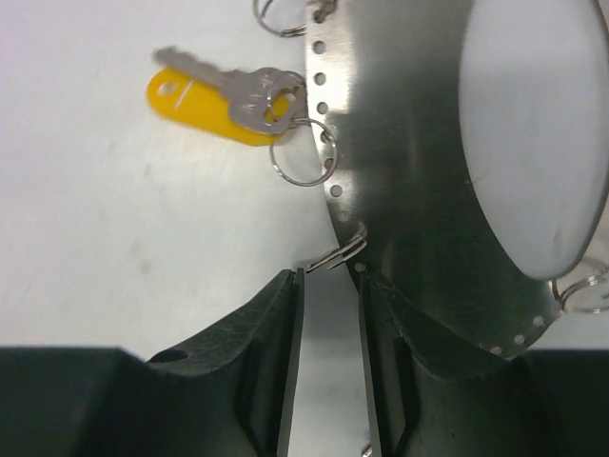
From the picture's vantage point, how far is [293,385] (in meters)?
0.140

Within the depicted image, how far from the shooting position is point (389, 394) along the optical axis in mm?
85

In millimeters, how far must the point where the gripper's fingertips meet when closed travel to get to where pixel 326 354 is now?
32

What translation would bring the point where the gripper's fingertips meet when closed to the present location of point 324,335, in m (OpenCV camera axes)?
(-0.002, 0.023, 0.007)

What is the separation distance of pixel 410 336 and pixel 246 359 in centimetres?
3.4

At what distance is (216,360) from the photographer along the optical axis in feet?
0.227

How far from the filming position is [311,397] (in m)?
0.162

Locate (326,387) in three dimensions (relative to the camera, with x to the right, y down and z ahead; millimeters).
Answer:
(9, 62, 161)

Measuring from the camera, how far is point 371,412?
0.409ft

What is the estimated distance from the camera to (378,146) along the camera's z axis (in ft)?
0.444

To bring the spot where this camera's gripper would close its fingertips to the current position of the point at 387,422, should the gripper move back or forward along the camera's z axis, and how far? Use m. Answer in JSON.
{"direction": "back", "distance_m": 0.062}

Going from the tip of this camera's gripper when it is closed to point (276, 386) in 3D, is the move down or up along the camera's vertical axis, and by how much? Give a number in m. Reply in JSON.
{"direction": "down", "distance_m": 0.019}

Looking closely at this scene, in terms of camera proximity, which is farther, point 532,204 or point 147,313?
point 147,313

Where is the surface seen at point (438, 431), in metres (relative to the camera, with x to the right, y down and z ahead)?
(0.018, 0.028, 0.055)

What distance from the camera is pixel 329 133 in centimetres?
13.7

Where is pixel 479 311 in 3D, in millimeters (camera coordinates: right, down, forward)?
(62, 29, 141)

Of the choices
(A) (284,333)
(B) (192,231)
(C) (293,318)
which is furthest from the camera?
(B) (192,231)

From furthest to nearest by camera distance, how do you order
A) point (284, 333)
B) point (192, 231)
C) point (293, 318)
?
point (192, 231)
point (293, 318)
point (284, 333)

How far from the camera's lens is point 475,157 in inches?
5.31

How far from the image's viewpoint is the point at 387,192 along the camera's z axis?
0.452 ft

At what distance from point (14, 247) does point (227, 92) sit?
0.101 meters

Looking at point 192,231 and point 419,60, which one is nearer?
point 419,60

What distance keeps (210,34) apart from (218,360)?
0.369 feet

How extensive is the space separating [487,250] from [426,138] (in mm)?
44

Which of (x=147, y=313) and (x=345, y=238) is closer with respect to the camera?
(x=345, y=238)

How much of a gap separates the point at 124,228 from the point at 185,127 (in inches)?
1.74

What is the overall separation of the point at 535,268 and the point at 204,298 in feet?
0.398
